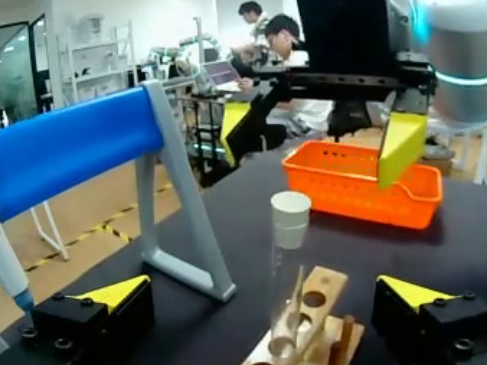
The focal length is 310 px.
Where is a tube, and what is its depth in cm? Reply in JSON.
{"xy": [288, 243], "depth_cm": 16.1}
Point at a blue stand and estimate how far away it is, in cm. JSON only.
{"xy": [32, 170], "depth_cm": 19.9}
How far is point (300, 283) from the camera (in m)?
0.18
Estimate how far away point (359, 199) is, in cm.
50.6
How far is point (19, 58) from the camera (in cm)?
395.4
